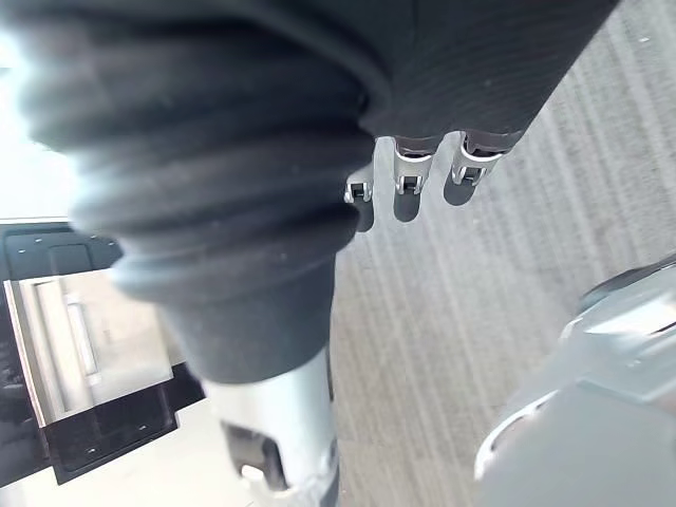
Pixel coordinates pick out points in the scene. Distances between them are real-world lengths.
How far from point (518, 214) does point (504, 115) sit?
51.6 centimetres

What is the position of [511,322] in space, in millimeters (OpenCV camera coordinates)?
(336, 105, 596)

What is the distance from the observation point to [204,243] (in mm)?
65

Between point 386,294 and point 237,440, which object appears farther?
point 386,294

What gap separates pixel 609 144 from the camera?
453 mm

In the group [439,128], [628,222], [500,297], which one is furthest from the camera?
[500,297]

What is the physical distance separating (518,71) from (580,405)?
0.168 meters

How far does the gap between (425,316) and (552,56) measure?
671mm

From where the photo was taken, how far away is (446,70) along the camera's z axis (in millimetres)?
79

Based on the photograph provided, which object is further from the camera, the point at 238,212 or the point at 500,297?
the point at 500,297

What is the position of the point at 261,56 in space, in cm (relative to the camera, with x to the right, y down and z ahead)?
(-1.2, -3.6, 5.5)

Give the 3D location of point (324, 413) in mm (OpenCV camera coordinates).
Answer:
(-1, 41, 90)

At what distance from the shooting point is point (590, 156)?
46.9 cm

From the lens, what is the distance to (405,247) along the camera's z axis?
2.305 feet

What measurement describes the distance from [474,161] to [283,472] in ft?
0.557

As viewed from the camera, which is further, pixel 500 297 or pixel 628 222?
pixel 500 297

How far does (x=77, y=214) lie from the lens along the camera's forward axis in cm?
6.3

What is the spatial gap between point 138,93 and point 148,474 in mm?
1284

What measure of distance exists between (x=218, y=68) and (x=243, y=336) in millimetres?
54

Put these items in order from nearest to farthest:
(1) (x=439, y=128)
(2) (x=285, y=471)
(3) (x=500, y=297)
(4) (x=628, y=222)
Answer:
(2) (x=285, y=471) → (1) (x=439, y=128) → (4) (x=628, y=222) → (3) (x=500, y=297)

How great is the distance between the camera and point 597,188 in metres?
0.472

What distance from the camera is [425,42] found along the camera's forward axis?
0.070 m

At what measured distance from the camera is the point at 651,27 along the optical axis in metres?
0.397
